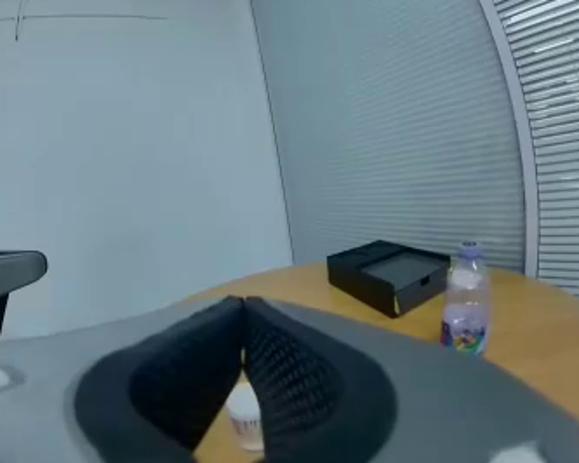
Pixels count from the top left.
Operator: What's the range from the camera to pixel (402, 23)? In centimeters, please. Leave out the unit.
Robot: 68.4
Operator: Is the bottle at (463, 322) in front of the black box at (393, 274), as seen from the camera?
Robot: Yes
Operator: What distance separates the black box at (393, 274) from the bottle at (463, 322)? In centimeters, please. Leave out the unit.
Robot: 27.2
Operator: Determine the distance from pixel (106, 77) to pixel (99, 32). In centimeters, please. Leave out the unit.
Robot: 31.2
